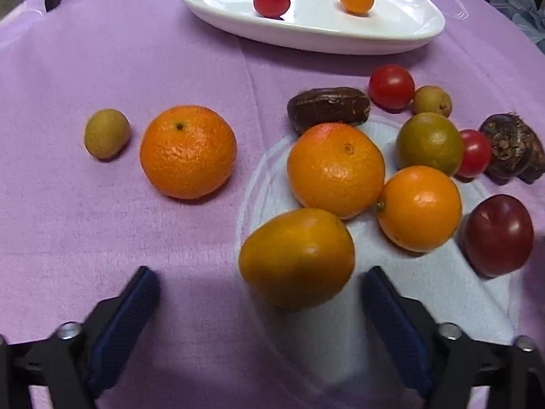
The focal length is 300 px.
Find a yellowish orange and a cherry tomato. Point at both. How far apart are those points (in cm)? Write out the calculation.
Yellowish orange: at (296, 258), depth ≈ 9.2 cm
Cherry tomato: at (272, 1), depth ≈ 20.4 cm
Gap in the image plane ≈ 17.5 cm
Depth gap = 20.4 - 9.2 = 11.2 cm
Total distance = √(gap in the image plane² + depth gap²) = √(17.5² + 11.2²) = 20.8 cm
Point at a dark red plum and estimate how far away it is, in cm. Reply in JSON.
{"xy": [499, 235], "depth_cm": 10.0}
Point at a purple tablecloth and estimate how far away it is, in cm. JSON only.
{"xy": [71, 59], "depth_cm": 20.6}
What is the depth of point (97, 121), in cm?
13.9
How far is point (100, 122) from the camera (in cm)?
13.8
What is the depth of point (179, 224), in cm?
13.1
